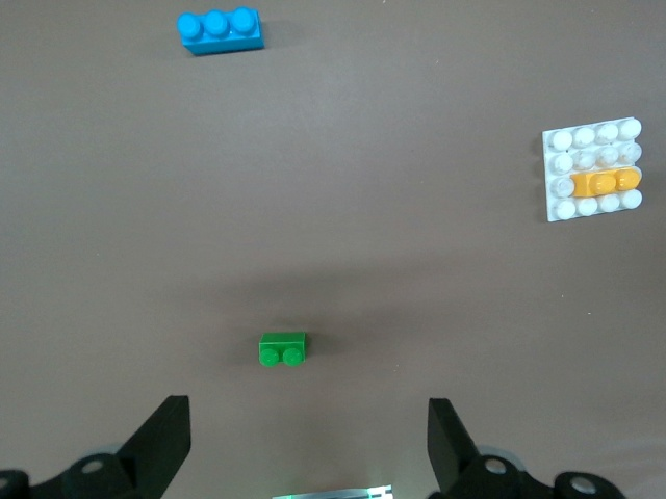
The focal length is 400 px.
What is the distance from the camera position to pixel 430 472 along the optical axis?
657 mm

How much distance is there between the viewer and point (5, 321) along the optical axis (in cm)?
57.6

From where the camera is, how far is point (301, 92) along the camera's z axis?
1.748ft

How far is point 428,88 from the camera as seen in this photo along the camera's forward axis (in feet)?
1.77

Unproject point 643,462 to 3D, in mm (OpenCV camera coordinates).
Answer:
(513, 348, 669)

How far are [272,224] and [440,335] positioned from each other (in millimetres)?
300

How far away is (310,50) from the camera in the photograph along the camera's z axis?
523mm

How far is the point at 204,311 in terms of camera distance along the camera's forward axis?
0.58m

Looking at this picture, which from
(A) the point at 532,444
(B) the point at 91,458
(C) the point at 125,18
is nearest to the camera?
(B) the point at 91,458

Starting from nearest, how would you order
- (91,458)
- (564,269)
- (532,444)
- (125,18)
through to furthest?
(91,458) < (125,18) < (564,269) < (532,444)

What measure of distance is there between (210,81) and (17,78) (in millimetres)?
245

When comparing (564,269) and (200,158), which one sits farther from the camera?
(564,269)

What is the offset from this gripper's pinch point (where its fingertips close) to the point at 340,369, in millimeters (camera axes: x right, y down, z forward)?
(17, 114, 449)

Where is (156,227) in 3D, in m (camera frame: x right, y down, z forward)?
(-0.250, -0.037, 0.558)

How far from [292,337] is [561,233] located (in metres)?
0.42

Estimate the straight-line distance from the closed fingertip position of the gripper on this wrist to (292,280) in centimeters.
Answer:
42.2

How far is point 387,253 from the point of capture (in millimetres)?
580

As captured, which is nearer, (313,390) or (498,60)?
(498,60)

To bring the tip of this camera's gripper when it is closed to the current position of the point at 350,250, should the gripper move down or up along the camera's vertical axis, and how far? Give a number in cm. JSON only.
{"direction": "up", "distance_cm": 6.8}

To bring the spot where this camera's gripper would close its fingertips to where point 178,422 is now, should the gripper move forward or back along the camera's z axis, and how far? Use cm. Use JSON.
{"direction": "back", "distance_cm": 2.5}

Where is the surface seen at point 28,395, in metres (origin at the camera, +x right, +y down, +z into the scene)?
(-0.462, 0.213, 0.600)

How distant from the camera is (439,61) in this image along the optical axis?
0.53m

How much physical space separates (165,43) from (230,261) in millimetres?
296

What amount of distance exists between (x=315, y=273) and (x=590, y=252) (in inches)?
16.07

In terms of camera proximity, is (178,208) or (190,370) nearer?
(178,208)

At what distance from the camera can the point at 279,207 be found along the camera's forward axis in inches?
22.09

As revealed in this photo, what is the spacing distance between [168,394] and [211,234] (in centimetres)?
25.9
